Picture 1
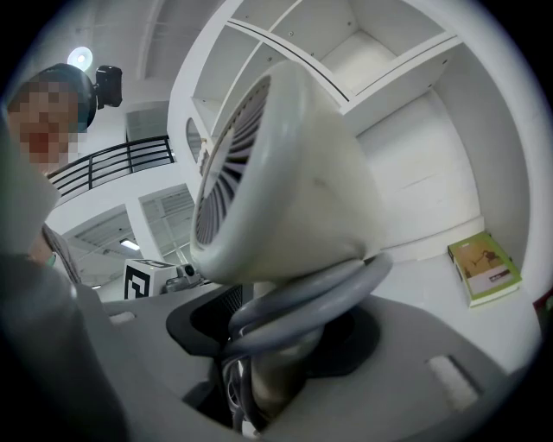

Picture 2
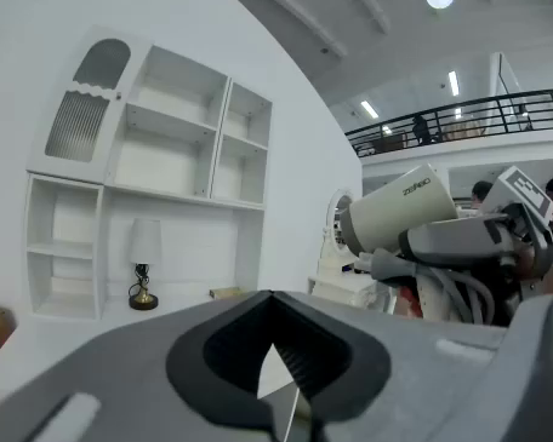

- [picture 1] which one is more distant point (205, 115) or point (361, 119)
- I'd go with point (205, 115).
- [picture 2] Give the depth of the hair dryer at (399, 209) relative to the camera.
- 15.8 cm, roughly.
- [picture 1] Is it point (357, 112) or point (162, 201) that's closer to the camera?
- Point (357, 112) sits closer.
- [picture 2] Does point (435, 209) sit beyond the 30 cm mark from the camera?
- No
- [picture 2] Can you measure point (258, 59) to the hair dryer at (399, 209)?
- Close to 161.9 cm.
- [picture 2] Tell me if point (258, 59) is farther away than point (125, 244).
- Yes
